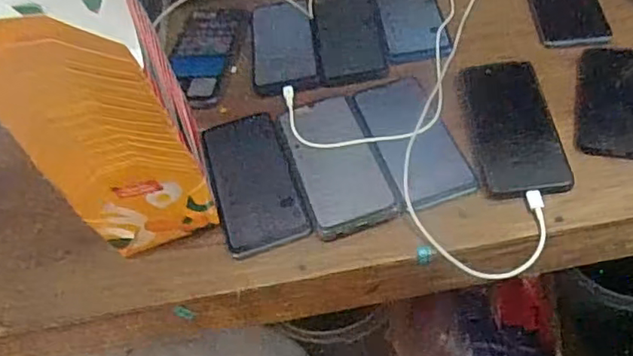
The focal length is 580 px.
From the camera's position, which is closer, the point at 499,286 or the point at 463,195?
the point at 463,195

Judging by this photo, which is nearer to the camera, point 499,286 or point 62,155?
point 62,155

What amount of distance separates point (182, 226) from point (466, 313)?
497 millimetres

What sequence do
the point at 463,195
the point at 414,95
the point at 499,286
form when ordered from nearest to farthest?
the point at 463,195
the point at 414,95
the point at 499,286

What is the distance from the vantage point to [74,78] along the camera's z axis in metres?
0.378

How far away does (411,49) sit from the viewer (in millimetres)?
627

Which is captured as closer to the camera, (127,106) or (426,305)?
(127,106)

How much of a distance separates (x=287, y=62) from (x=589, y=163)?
13.10 inches

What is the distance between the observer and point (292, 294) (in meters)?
0.503

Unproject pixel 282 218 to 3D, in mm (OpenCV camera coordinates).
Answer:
(-29, 36, 519)

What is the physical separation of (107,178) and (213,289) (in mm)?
126

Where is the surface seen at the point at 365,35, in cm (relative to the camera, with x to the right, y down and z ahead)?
(5.6, -16.2, 65.6)

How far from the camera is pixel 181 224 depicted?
0.511 metres

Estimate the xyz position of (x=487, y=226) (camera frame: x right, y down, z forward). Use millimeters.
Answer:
(148, 42, 488)

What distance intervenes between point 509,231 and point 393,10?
319 millimetres

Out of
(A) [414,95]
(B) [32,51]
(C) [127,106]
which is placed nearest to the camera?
(B) [32,51]

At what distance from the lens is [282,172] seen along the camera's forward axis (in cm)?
54.7

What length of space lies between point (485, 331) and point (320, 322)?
243 millimetres

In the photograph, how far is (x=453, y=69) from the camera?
2.004ft

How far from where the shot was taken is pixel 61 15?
0.449 metres

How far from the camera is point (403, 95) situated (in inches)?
23.08

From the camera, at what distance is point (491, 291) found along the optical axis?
0.833m

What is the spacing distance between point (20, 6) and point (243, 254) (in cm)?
25.1
